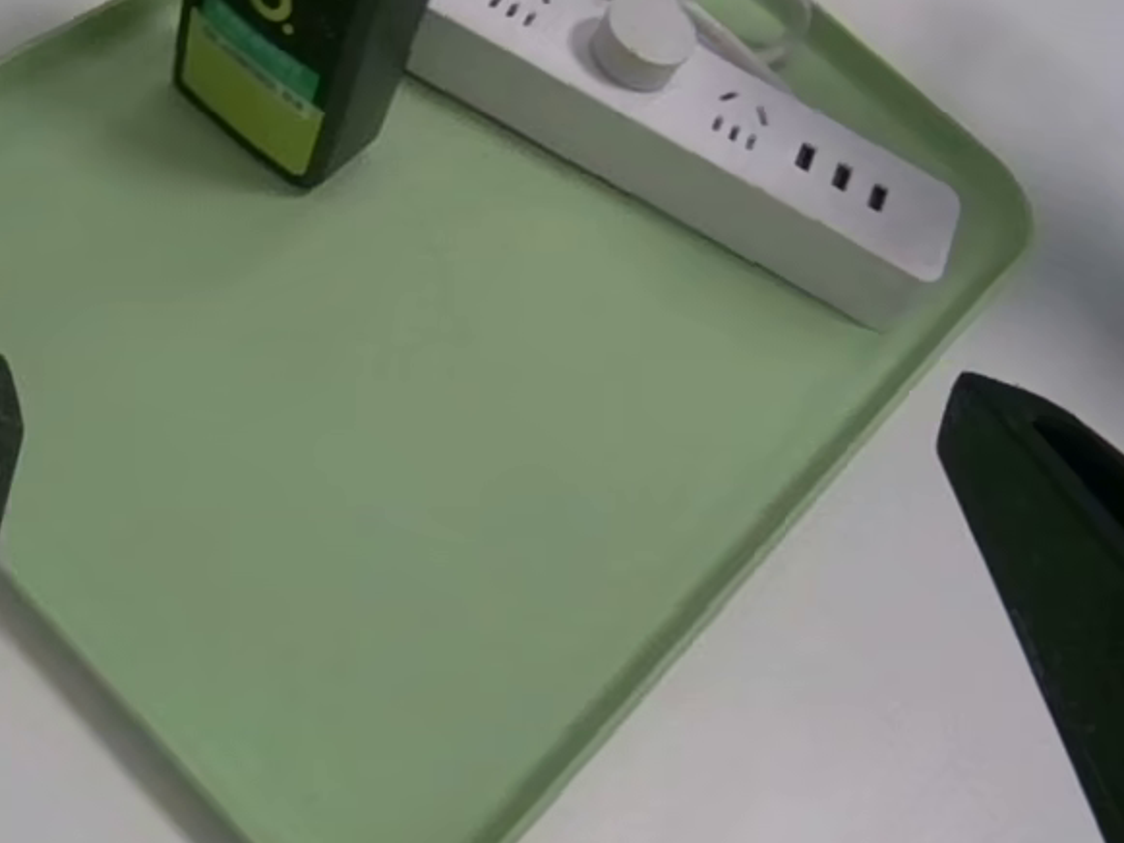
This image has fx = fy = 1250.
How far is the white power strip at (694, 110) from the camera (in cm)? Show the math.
Physical size ≈ 5.5 cm
Opposite edges: (645, 199), (723, 59)
Apparent size = √((723 - 645)² + (199 - 59)²) = 160 px
Distance from the camera = focal length × physical size / apparent size = 1250 × 5.5 / 160 = 43.0 cm
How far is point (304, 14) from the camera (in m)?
0.338
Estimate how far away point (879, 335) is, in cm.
42.9
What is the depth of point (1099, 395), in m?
0.443
